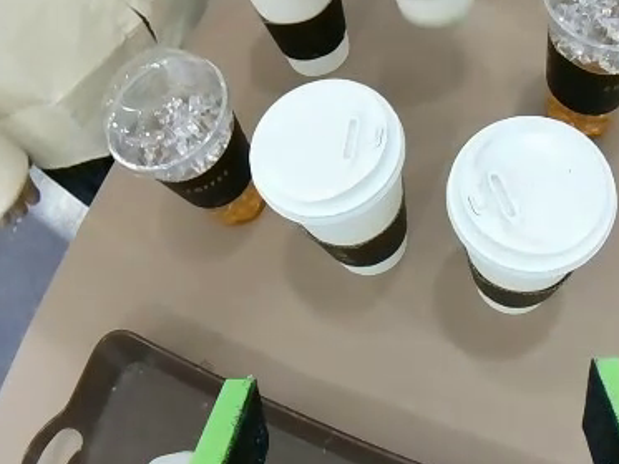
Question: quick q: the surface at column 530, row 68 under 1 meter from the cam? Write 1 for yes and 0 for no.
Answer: 1

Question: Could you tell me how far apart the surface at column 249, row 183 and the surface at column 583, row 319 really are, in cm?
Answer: ~27.9 centimeters.

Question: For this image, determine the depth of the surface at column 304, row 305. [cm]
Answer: ~47.8 centimeters.

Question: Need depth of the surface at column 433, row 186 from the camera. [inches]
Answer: ~19.1 inches.

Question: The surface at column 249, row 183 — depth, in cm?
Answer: ~47.1 centimeters.

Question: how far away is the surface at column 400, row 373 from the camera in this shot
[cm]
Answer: ~44.0 centimeters.

